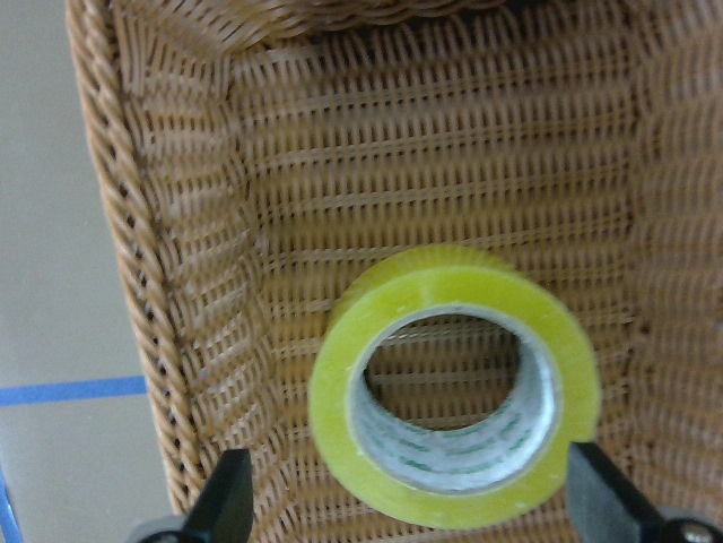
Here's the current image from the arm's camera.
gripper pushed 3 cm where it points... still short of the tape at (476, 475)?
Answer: Yes.
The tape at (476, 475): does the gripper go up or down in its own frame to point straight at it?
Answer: Move down.
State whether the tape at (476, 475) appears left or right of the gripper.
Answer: That's right.
